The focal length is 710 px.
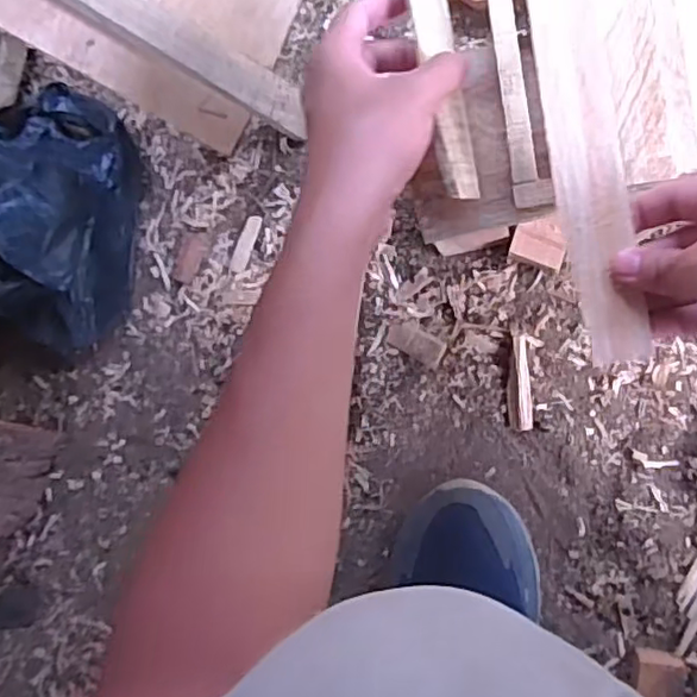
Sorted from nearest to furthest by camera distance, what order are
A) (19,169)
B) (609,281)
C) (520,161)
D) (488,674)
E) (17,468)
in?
(488,674)
(609,281)
(520,161)
(19,169)
(17,468)

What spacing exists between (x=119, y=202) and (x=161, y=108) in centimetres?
9.8

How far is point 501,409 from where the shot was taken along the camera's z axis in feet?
1.797

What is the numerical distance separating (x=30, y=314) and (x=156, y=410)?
126mm

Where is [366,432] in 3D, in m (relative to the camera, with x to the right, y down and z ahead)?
(0.020, 0.067, 0.586)

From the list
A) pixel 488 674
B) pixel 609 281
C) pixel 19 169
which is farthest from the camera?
pixel 19 169

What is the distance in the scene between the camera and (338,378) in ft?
1.172

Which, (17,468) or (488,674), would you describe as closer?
(488,674)

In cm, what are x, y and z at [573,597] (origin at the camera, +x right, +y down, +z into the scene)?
(17.7, 19.2, 53.7)

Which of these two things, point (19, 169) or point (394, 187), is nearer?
point (394, 187)

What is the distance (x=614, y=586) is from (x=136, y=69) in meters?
0.522

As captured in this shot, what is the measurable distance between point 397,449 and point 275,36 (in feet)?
1.147

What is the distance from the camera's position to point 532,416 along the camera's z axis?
53.9cm

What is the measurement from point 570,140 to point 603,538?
0.320 meters

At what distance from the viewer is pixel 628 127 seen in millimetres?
370

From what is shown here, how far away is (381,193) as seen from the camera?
353mm

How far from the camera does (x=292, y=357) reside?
343 mm

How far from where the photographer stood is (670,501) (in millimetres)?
510

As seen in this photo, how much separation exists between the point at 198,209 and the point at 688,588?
0.490 metres

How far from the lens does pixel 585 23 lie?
0.336 m

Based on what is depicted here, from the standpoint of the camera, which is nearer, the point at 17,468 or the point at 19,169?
the point at 19,169

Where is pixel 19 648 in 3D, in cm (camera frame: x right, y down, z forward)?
(-27.9, 26.3, 71.0)

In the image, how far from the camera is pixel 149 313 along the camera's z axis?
64.1 cm
